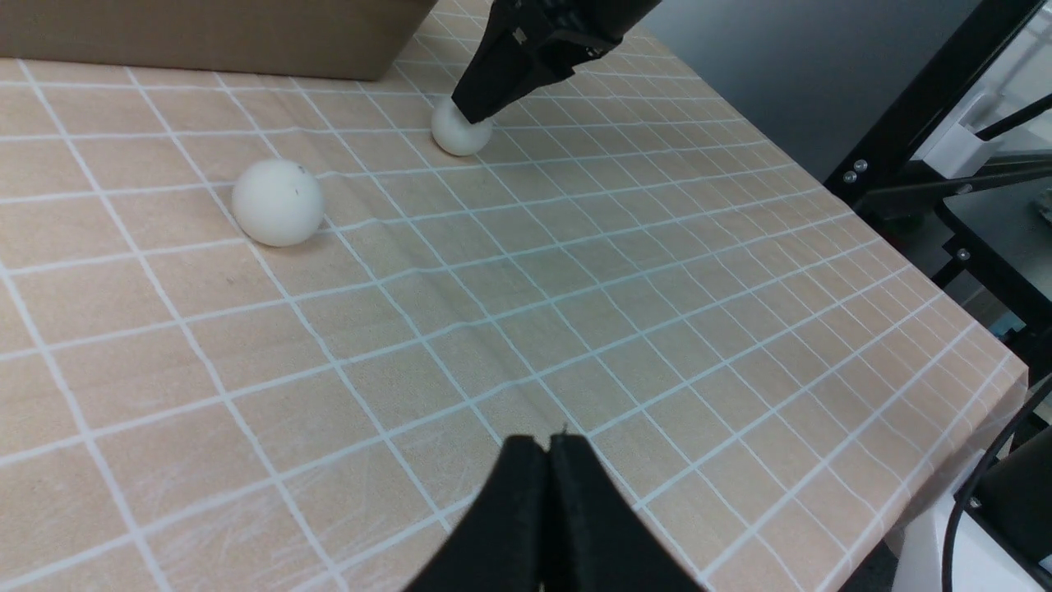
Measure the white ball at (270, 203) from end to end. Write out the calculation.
True size ≈ 3.8 cm
Endpoints: (232, 203), (323, 203)
Size in pixels = 323 - 232 = 91 px
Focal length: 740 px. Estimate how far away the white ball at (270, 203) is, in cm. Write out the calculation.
Distance from the camera = focal length · true size / size in pixels = 740 · 3.8 / 91 = 30.9 cm
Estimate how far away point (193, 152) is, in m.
0.36
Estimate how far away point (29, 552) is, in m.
0.21
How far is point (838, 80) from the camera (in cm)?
118.7
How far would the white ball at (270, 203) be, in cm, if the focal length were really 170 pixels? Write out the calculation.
Distance from the camera = focal length · true size / size in pixels = 170 · 3.8 / 91 = 7.1 cm
